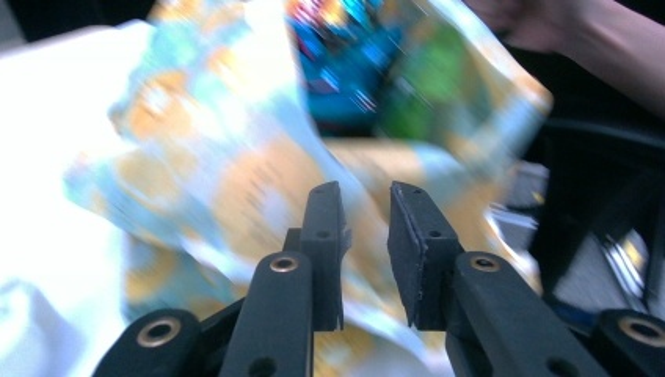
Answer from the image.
(1) Point [90, 62] further away than point [620, 146]?
Solution: yes
(2) Which is nearer to the camera, would you say: point [443, 267] or point [113, 322]?
Solution: point [443, 267]
(3) the camera and point [79, 222] less than 50 cm apart?
Solution: yes
(4) Which one is less deep in the scene, point [388, 357] or point [612, 178]?
Solution: point [388, 357]
(5) Can you estimate how far point [79, 222] is from point [90, 62] in cm? Leave out the unit.
Solution: 27.8
